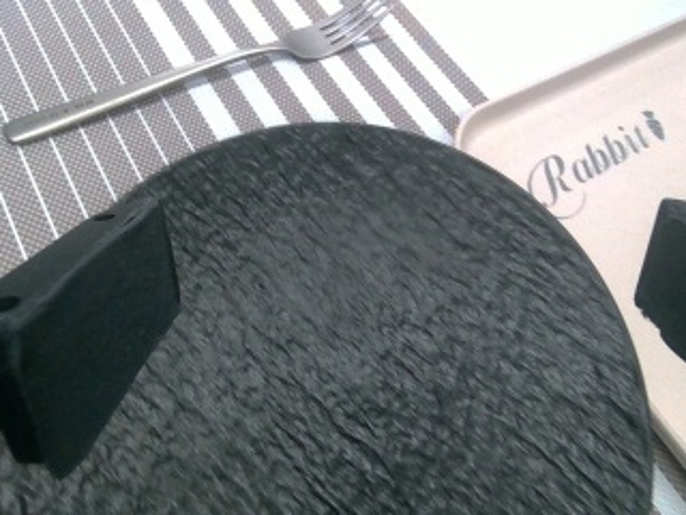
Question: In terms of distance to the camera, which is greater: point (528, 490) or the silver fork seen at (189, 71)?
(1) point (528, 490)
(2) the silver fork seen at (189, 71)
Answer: (2) the silver fork seen at (189, 71)

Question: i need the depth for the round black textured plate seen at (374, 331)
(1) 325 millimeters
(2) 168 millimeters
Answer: (2) 168 millimeters

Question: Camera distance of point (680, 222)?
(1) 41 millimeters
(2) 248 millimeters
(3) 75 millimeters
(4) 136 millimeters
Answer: (3) 75 millimeters

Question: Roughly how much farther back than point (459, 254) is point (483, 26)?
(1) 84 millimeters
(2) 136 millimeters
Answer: (1) 84 millimeters

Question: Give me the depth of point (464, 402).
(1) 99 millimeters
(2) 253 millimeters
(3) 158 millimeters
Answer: (3) 158 millimeters

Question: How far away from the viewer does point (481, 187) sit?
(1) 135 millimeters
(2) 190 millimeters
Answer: (2) 190 millimeters

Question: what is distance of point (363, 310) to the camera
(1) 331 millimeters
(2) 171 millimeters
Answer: (2) 171 millimeters

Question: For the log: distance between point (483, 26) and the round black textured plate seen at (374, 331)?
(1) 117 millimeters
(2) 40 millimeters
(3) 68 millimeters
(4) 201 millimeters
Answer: (4) 201 millimeters

